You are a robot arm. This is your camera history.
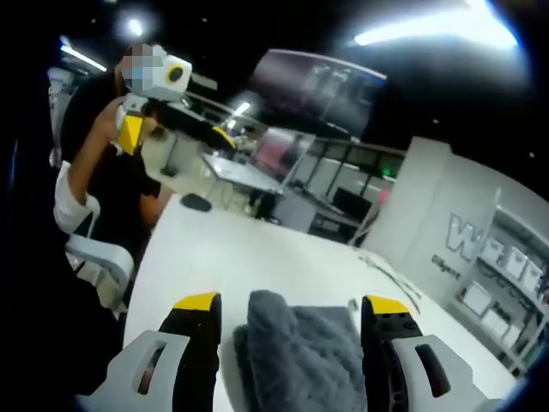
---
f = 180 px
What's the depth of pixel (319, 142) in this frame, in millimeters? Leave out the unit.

5401

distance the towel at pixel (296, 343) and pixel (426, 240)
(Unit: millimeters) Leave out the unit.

2796

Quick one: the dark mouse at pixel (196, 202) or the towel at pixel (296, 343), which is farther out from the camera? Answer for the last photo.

dark mouse

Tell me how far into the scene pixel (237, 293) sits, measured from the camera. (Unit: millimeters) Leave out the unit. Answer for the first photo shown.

279

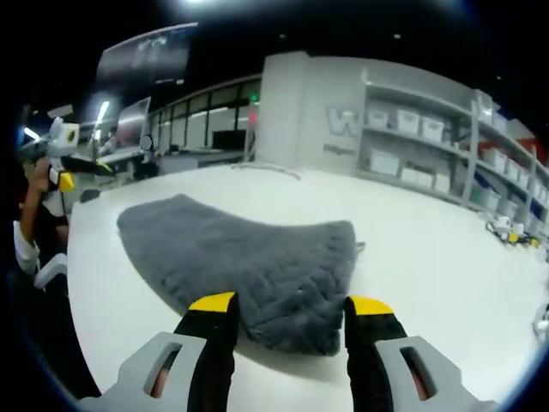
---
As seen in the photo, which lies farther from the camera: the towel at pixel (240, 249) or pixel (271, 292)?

towel at pixel (240, 249)

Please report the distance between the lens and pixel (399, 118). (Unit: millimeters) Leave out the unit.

1527

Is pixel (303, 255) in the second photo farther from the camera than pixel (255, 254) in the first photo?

No.

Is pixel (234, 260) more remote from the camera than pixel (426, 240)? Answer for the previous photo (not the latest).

No.

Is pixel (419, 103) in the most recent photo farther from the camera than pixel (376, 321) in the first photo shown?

Yes.

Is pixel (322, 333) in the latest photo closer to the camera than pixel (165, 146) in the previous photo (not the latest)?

Yes.

